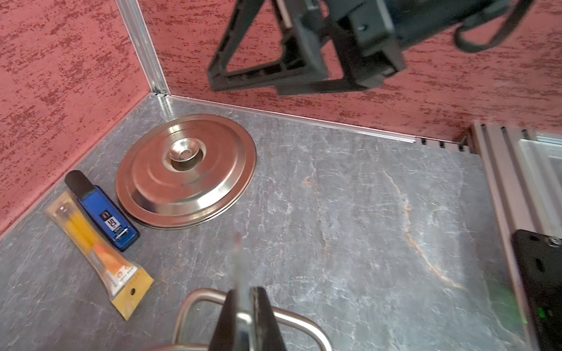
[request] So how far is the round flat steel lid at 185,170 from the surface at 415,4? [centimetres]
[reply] 39.5cm
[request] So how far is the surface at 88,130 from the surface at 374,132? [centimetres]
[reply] 61.0cm
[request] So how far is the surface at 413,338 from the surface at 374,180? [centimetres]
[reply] 20.7cm
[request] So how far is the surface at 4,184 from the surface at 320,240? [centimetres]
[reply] 53.1cm
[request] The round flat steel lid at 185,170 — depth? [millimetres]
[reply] 438mm
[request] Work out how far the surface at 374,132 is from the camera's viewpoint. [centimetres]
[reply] 54.3cm
